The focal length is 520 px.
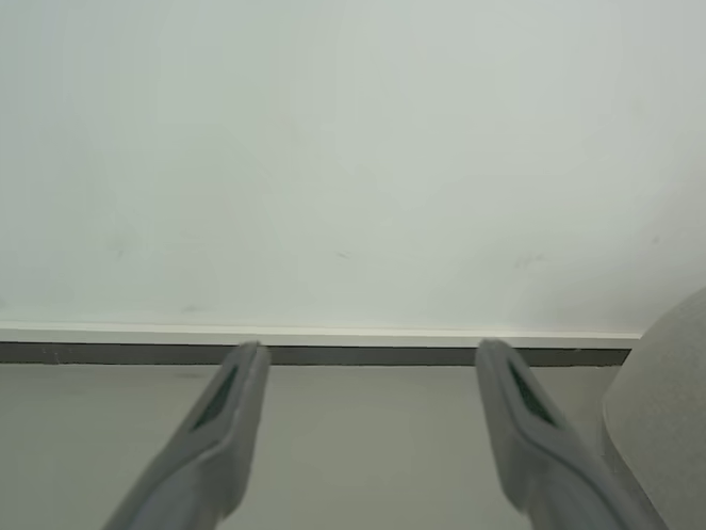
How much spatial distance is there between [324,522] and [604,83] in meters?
0.625

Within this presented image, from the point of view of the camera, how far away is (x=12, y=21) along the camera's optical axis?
52.6 cm

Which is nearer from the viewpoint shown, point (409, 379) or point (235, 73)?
point (235, 73)

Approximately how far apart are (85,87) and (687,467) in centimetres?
73.8

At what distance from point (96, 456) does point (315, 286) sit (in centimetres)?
35.6

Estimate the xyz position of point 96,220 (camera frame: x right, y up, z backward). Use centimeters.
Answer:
(-31.4, 5.4, -64.3)

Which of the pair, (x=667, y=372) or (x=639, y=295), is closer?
(x=667, y=372)

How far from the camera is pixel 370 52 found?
59.0 centimetres

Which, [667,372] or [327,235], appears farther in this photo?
[327,235]

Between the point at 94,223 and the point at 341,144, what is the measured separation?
0.317 meters

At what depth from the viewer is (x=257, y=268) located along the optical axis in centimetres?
71.0

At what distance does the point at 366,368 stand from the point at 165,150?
1.431 ft

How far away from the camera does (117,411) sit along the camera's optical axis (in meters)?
0.686

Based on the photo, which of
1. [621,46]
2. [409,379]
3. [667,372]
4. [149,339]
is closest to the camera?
[667,372]

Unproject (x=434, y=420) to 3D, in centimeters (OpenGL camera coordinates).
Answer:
(12.0, -23.0, -74.9)

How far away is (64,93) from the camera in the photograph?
565 mm

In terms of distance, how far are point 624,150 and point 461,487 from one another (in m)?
0.494

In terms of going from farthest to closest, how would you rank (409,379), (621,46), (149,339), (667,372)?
(409,379)
(149,339)
(621,46)
(667,372)

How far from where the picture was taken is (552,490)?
72 millimetres

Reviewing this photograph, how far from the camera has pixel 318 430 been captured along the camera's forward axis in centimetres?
70.6

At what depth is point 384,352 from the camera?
820 millimetres

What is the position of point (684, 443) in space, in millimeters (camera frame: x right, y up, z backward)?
(339, -182, -507)

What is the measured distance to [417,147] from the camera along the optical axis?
0.654m
